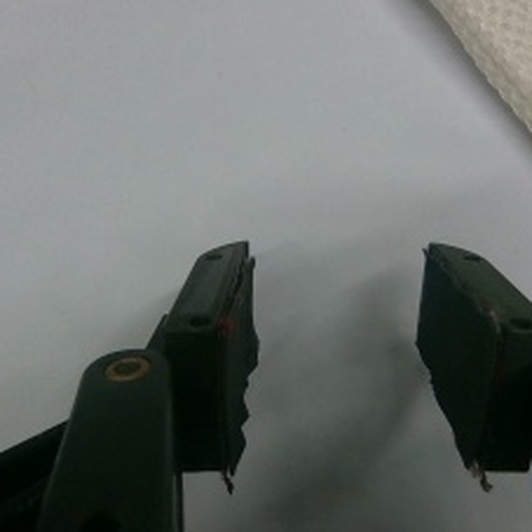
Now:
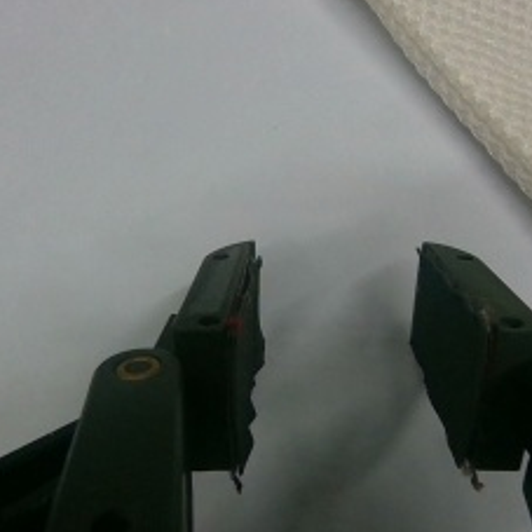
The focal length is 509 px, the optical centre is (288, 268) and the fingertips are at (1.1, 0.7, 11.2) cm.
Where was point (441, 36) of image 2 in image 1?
[516, 47]
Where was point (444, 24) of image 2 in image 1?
[518, 36]
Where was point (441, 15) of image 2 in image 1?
[516, 27]
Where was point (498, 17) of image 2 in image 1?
out of view
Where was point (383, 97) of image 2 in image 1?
[453, 105]
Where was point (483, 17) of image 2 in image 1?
out of view
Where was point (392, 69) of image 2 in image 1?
[462, 78]
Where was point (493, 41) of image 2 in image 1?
out of view
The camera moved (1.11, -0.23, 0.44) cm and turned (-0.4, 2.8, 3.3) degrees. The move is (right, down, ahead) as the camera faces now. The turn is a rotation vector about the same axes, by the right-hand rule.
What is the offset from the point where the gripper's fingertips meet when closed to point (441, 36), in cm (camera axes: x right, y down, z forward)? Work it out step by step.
In image 1: (516, 47)
Lens distortion: small
Without the rotation = (516, 47) rotated by (0.4, -2.8, -3.3) degrees = (475, 35)
Disparity in x = 475 - 441 = 34 px
Pixels from centre = 475 - 288 = 187 px
Depth = (focal length · move right - pixels from centre · move ahead) / disparity = (509 · 1.11 - 187 · 0.44) / 34 = (564.99 - 82.28) / 34 = 482.71 / 34 = 14.2 cm
Right of the camera = (x - centre x) · depth / focal length = (441 - 288) · 14.2 / 509 = 4.3 cm
Down from the camera = (y - centre y) · depth / focal length = (36 - 268) · 14.2 / 509 = -6.5 cm
From the fingertips = (right, down, depth) - fingertips = (4.3, -6.5, 14.2) - (1.1, 0.7, 11.2) = (3.2, -7.2, 3.0) cm
Between the fingers? no
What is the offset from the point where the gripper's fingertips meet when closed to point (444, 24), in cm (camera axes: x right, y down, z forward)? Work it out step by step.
In image 1: (518, 36)
Lens distortion: small
Without the rotation = (518, 36) rotated by (0.4, -2.8, -3.3) degrees = (476, 24)
Disparity in x = 476 - 444 = 32 px
Pixels from centre = 476 - 288 = 188 px
Depth = (focal length · move right - pixels from centre · move ahead) / disparity = (509 · 1.11 - 188 · 0.44) / 32 = (564.99 - 82.72) / 32 = 482.27 / 32 = 15.1 cm
Right of the camera = (x - centre x) · depth / focal length = (444 - 288) · 15.1 / 509 = 4.6 cm
Down from the camera = (y - centre y) · depth / focal length = (24 - 268) · 15.1 / 509 = -7.2 cm
From the fingertips = (right, down, depth) - fingertips = (4.6, -7.2, 15.1) - (1.1, 0.7, 11.2) = (3.5, -7.9, 3.9) cm
Between the fingers? no
